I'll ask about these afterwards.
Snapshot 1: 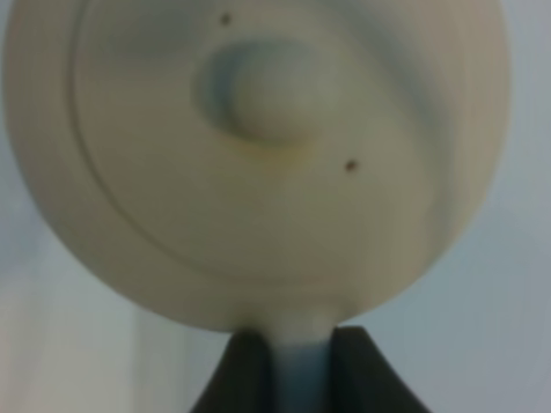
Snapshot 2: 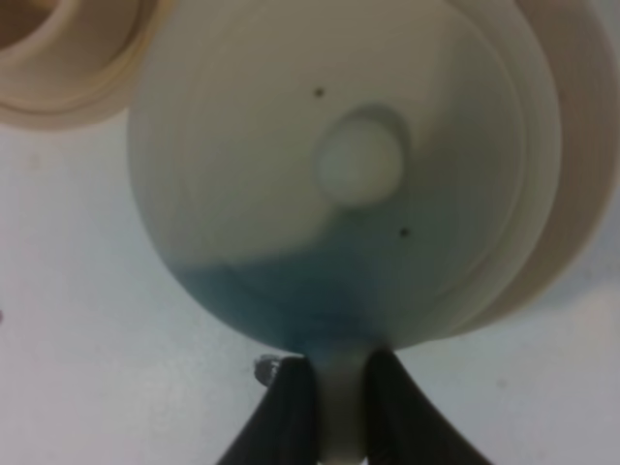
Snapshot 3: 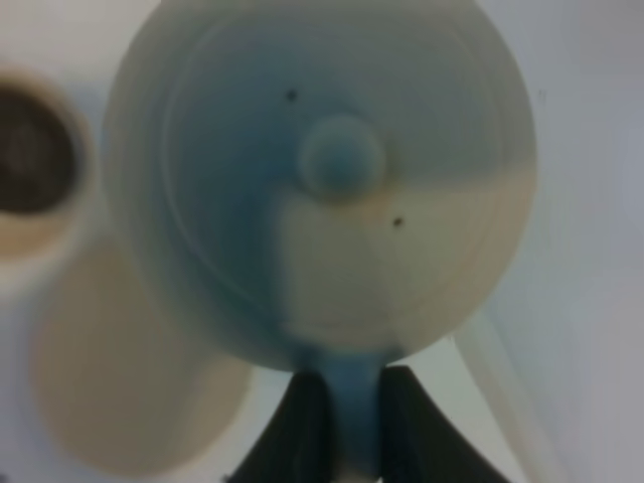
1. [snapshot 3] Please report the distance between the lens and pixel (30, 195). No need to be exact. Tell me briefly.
The distance from the camera to pixel (30, 195) is 245 mm.
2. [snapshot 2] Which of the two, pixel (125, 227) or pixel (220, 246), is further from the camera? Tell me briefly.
Of the pair pixel (125, 227) and pixel (220, 246), the one farther out is pixel (125, 227).
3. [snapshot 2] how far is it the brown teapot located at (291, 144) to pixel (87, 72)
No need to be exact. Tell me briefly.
Between the brown teapot located at (291, 144) and pixel (87, 72), the distance is 54 mm.
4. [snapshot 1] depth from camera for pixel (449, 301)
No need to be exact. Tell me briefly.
The depth of pixel (449, 301) is 351 mm.
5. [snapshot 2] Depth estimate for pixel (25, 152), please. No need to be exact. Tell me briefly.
Looking through the camera, pixel (25, 152) is about 165 mm away.
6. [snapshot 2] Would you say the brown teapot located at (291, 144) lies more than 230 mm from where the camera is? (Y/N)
N.
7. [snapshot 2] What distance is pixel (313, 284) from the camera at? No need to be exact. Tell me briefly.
In camera coordinates, pixel (313, 284) has a depth of 143 mm.
